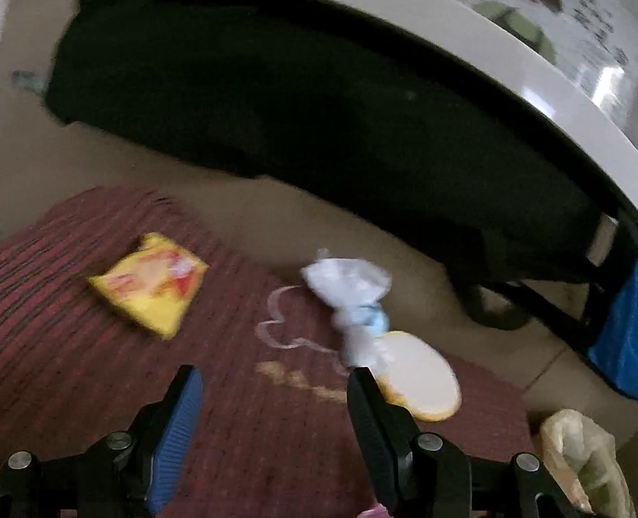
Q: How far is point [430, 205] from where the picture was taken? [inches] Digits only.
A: 12.0
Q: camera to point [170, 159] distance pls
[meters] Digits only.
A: 0.346
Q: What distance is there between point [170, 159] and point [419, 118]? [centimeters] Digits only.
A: 25.8
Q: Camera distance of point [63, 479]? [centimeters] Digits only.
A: 5.2
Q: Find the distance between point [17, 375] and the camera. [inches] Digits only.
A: 5.8
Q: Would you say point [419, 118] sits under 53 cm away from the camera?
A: yes
